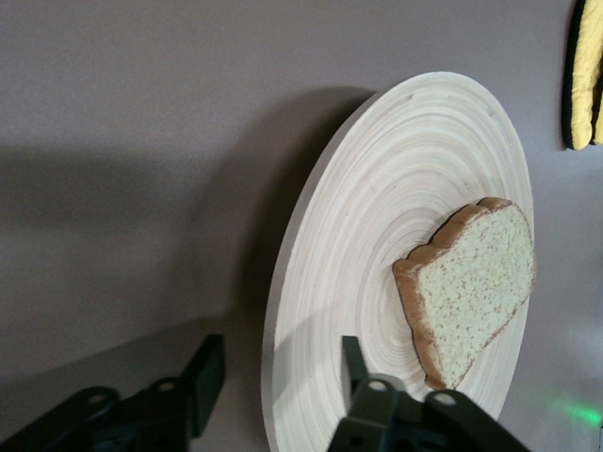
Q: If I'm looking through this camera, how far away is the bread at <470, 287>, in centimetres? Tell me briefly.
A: The depth of the bread at <470, 287> is 28.1cm.
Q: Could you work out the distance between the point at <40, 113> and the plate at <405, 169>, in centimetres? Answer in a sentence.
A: In the real scene, the point at <40, 113> and the plate at <405, 169> are separated by 19.1cm, point to point.
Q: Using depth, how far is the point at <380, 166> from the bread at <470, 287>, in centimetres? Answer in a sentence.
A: The distance of the point at <380, 166> from the bread at <470, 287> is about 13.7cm.
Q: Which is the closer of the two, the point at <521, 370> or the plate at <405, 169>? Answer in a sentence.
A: Measured from the camera, the closer of the point at <521, 370> and the plate at <405, 169> is the plate at <405, 169>.
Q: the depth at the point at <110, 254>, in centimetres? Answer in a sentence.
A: The distance from the camera to the point at <110, 254> is 14.4cm.
